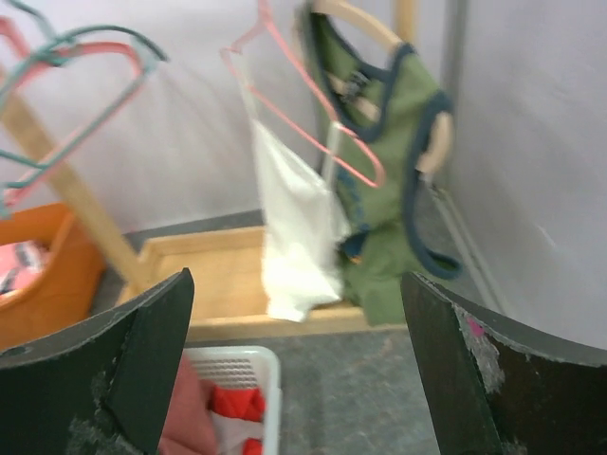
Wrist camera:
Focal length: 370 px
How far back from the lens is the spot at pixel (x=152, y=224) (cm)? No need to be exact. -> Somewhere near 95 cm.
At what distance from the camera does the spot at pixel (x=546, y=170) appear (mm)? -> That's 481 mm.
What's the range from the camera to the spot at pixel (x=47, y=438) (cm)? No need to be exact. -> 7 cm or so.
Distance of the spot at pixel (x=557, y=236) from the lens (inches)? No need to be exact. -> Looks like 19 in.
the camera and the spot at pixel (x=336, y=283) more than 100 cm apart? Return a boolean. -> False
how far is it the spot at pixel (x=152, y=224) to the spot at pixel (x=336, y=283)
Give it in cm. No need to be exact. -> I get 55 cm.
